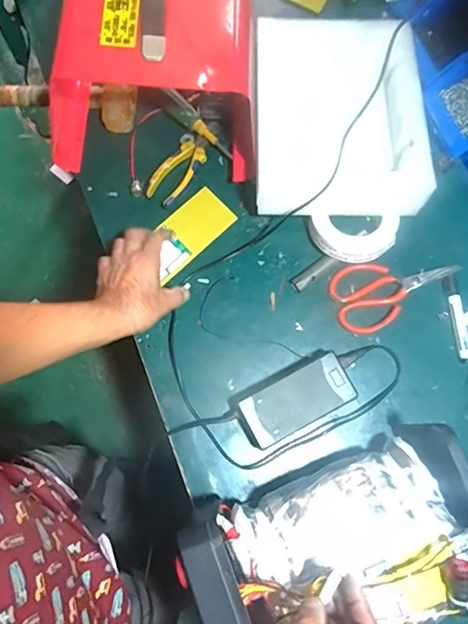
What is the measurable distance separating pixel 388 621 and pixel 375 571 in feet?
0.156

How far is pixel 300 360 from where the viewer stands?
0.666 m

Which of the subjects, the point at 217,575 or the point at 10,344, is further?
the point at 217,575

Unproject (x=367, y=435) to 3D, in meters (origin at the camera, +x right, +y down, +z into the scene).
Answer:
(0.185, 0.170, 0.658)

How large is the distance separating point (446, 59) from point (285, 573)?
73.5cm

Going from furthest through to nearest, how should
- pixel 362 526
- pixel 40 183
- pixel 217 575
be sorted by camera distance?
1. pixel 40 183
2. pixel 362 526
3. pixel 217 575

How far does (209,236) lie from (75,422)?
0.858 meters

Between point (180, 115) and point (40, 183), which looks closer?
point (180, 115)

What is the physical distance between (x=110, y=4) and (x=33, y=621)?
62.6 centimetres

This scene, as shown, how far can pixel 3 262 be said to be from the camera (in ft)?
4.611

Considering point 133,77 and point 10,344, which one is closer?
point 10,344

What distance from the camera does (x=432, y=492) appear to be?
21.11 inches

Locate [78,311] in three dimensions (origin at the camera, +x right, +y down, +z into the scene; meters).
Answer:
(-0.157, 0.000, 0.482)

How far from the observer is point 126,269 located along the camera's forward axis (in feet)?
1.874

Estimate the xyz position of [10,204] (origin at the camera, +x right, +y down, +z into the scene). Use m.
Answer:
(-0.704, -0.338, 1.501)

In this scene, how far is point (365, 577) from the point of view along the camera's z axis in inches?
19.64

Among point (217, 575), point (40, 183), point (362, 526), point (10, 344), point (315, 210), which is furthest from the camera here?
point (40, 183)

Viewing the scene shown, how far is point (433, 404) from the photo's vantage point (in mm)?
659

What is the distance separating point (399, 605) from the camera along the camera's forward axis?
0.505m

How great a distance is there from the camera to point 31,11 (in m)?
0.794

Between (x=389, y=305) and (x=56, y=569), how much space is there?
52.8cm

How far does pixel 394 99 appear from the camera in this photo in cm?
66.1

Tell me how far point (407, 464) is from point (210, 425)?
24.8 cm
